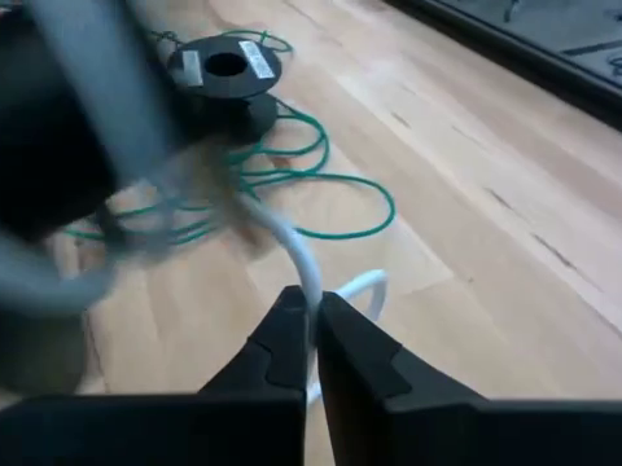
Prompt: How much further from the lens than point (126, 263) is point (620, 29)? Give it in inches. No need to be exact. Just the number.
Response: 94

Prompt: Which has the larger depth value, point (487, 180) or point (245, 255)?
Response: point (487, 180)

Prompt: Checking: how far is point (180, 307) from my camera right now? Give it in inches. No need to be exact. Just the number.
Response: 7

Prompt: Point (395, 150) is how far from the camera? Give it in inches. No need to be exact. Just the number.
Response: 11

